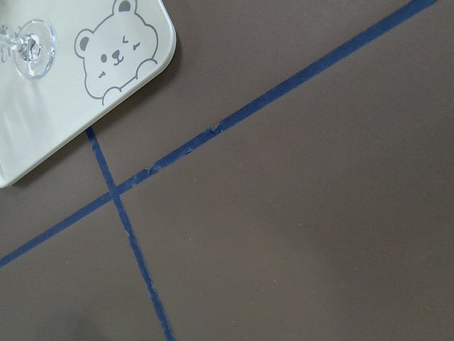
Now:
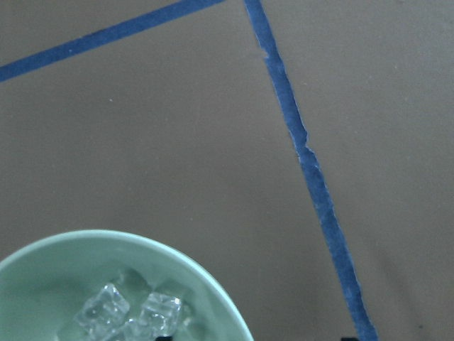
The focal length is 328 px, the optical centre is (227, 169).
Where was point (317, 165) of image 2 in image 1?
[156, 299]
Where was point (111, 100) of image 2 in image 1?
[66, 263]
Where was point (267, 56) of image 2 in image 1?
[127, 236]
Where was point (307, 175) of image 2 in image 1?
[153, 305]
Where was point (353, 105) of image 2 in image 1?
[170, 264]
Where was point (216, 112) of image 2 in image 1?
[109, 269]
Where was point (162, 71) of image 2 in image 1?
[84, 247]
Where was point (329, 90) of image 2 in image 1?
[157, 256]
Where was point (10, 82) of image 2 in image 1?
[27, 254]
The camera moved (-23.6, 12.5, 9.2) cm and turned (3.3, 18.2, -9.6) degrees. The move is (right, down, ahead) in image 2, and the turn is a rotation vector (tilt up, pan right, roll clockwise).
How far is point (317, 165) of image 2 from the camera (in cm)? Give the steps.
Same point in image 1: (156, 299)
Lens distortion: small
With the camera's turn undone = (156, 299) rotated by (-3.3, -18.2, 9.6) degrees = (3, 317)
Shift in x = 3 - 317 = -314 px
Pixels from centre = 3 - 227 = -224 px
Depth = (focal length * move right - pixels from centre * move ahead) / shift = (328 * (-23.6) - (-224) * 9.2) / (-314) = (-7740.8 - (-2060.8)) / (-314) = -5680 / (-314) = 18.1 cm
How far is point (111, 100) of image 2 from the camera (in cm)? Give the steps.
Same point in image 1: (66, 263)
Lens distortion: small
With the camera's turn undone = (66, 263) rotated by (-3.3, -18.2, 9.6) degrees = (-120, 265)
Shift in x = -120 - 111 = -231 px
Pixels from centre = -120 - 227 = -347 px
Depth = (focal length * move right - pixels from centre * move ahead) / shift = (328 * (-23.6) - (-347) * 9.2) / (-231) = (-7740.8 - (-3192.4)) / (-231) = -4548.4 / (-231) = 19.7 cm
